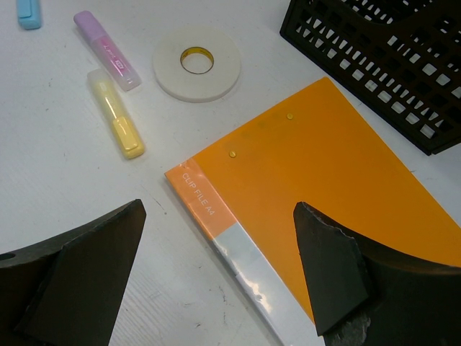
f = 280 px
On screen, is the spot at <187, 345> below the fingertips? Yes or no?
Yes.
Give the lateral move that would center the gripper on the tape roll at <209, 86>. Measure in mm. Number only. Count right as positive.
-21
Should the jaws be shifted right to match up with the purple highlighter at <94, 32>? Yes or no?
No.
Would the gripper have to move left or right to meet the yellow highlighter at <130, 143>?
left
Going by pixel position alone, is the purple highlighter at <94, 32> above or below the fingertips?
Above.
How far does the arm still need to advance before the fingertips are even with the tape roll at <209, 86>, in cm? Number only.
22.2
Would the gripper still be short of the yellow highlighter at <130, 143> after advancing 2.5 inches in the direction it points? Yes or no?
Yes.
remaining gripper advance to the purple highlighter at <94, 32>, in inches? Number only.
10.5
